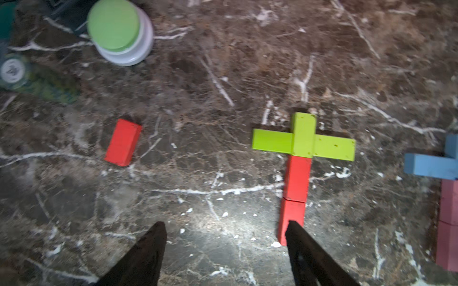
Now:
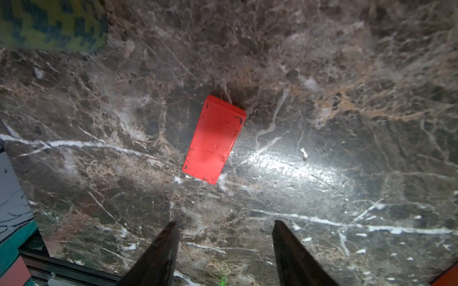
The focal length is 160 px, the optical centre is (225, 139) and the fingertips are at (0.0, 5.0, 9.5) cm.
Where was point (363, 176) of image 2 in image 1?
[206, 155]
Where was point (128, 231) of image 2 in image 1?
[57, 230]
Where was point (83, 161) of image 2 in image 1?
[42, 167]
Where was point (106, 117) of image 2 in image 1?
[67, 135]
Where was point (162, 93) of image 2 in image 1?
[101, 120]
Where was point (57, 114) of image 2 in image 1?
[36, 136]
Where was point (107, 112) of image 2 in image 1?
[68, 132]
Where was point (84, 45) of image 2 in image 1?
[66, 98]
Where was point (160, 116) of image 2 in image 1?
[98, 132]
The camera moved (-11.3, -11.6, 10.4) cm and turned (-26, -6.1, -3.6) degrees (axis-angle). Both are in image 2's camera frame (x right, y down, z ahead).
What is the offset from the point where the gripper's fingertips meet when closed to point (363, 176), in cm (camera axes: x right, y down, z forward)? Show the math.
Match in image 1: (206, 155)
Lens distortion: small
With the camera's turn undone = (206, 155) rotated by (26, 6.1, 3.6) degrees = (224, 79)
Parallax in x = 224 - 363 = -139 px
Pixels from centre = 224 - 225 = -1 px
Depth = (focal length * move right - pixels from centre * move ahead) / parallax = (160 * (-11.3) - (-1) * 10.4) / (-139) = (-1808 - (-10.4)) / (-139) = -1797.6 / (-139) = 12.9 cm
Right of the camera ~ 11.2 cm
Down from the camera ~ 2.8 cm
Offset = (right, down, depth) - fingertips = (11.2, 2.8, 12.9) - (0.0, 5.0, 9.5) = (11.2, -2.2, 3.4) cm
Would closing now pinch that exact spot? no
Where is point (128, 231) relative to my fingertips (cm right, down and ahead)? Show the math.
Match in image 1: (57, 230)
Lens distortion: small
With the camera's turn undone = (57, 230) rotated by (26, 6.1, 3.6) degrees = (103, 137)
Parallax in y = 137 - 231 = -94 px
Pixels from centre = 137 - 139 = -2 px
Depth = (focal length * move down - pixels from centre * move ahead) / parallax = (160 * (-11.6) - (-2) * 10.4) / (-94) = (-1856 - (-20.8)) / (-94) = -1835.2 / (-94) = 19.5 cm
Right of the camera ~ -11.8 cm
Down from the camera ~ 10.6 cm
Offset = (right, down, depth) - fingertips = (-11.8, 10.6, 19.5) - (0.0, 5.0, 9.5) = (-11.8, 5.6, 10.0) cm
Would closing now pinch that exact spot? no
